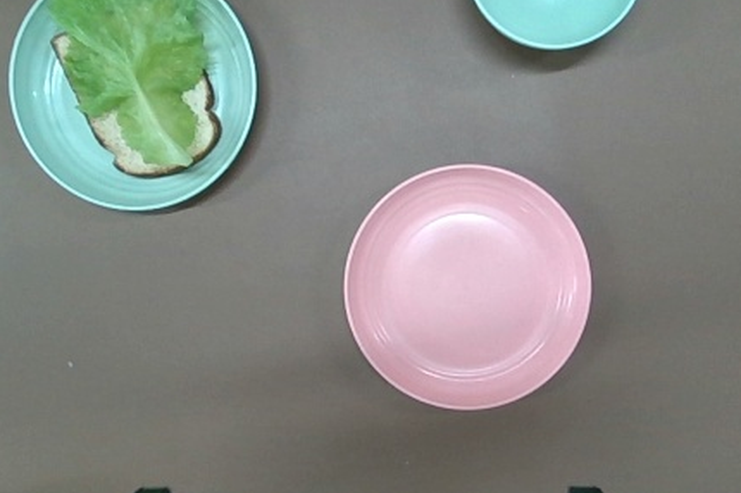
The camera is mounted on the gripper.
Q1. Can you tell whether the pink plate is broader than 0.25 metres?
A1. Nope

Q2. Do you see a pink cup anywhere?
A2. Nope

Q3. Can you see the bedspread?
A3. Nope

